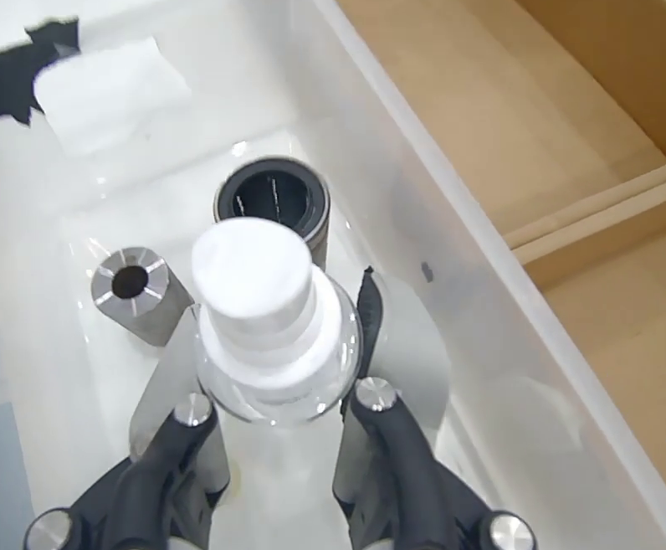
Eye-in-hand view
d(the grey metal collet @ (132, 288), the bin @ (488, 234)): 16cm
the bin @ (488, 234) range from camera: 14cm
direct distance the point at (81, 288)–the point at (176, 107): 12cm
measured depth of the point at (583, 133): 29cm
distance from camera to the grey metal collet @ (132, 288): 19cm
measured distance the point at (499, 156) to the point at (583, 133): 7cm
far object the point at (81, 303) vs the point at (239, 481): the point at (81, 303)
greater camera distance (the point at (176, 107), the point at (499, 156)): the point at (499, 156)
